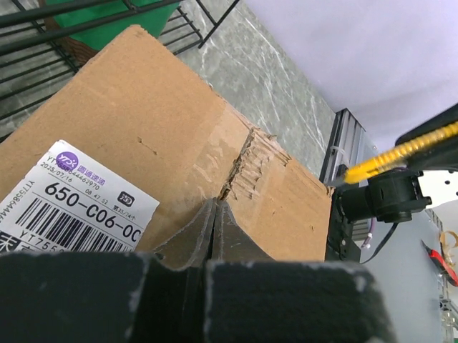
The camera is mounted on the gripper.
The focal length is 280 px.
How much more must the gripper move forward for its fingers to be level with the box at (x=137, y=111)? Answer: 2.6cm
In the left-right direction, how far is the box from the fingers? Answer: Left by 3.8cm
If you want to line up with the white label, is it a left or a right move? Answer: Left
